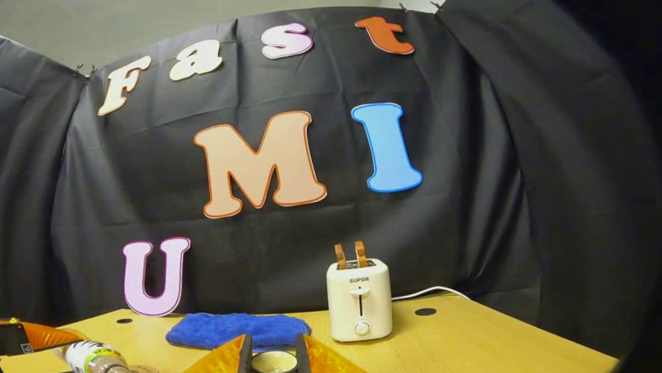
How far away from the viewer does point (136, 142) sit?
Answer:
780 millimetres
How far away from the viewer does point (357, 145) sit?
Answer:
786 millimetres
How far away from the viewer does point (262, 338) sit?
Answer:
431 millimetres
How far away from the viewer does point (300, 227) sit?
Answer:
732 millimetres
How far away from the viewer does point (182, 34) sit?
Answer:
975 millimetres
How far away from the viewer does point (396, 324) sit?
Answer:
514 millimetres
